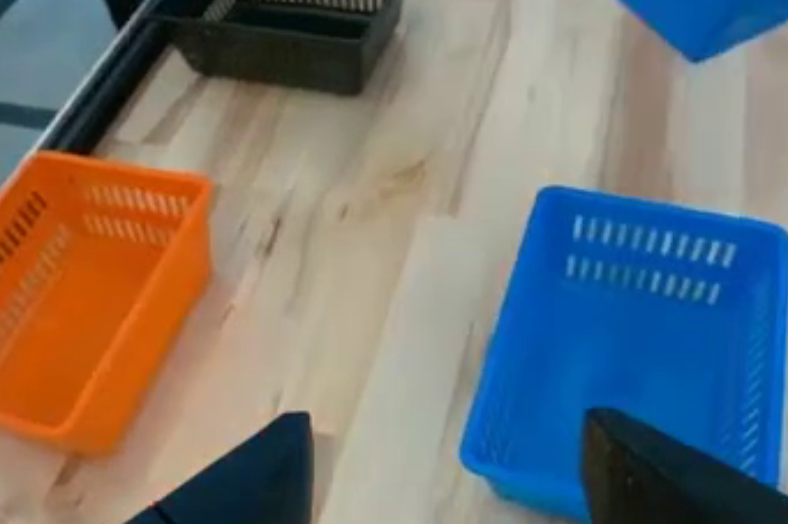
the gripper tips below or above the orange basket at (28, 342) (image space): Below
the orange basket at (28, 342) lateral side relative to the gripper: Left
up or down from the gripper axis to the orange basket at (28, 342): Down
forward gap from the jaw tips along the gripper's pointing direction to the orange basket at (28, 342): 27 cm
